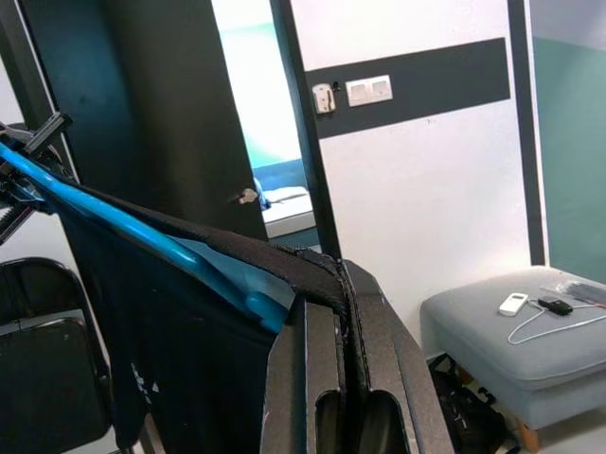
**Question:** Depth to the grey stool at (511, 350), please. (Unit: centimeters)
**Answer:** 98.3 cm

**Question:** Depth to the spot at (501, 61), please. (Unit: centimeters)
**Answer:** 131.3 cm

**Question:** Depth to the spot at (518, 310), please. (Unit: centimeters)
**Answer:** 112.2 cm

